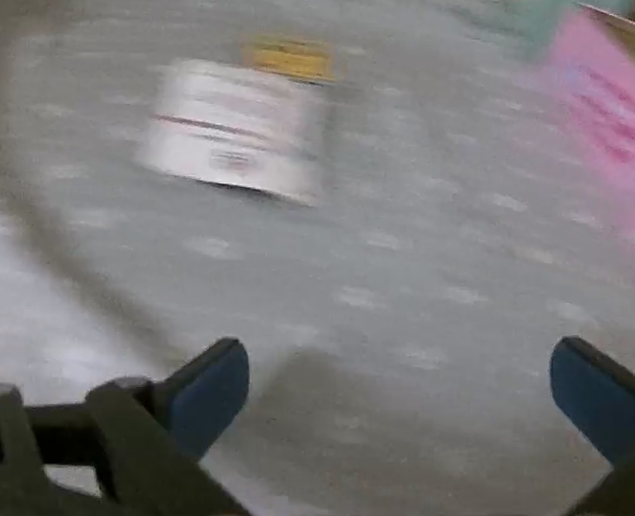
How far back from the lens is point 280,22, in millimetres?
Estimated at 426 millimetres.

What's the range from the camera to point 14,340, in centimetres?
I'd say 15.8 centimetres.

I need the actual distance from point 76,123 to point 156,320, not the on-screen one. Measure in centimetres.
Close to 12.3 centimetres.

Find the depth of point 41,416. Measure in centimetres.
About 9.2 centimetres.

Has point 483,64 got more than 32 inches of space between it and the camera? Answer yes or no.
no

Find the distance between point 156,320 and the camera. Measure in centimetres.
Close to 18.4 centimetres.

